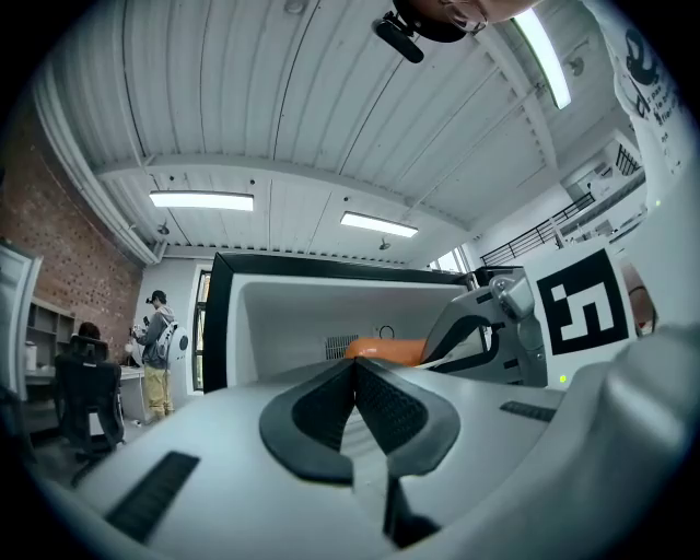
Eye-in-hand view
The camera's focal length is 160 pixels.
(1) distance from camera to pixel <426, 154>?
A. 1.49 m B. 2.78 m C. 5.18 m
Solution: A.
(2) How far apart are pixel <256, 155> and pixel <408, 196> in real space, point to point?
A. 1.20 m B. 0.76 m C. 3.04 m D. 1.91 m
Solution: D.
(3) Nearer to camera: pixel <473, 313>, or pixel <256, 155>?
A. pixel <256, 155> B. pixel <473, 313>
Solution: B.
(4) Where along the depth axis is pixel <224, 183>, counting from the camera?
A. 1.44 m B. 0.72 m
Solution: A.
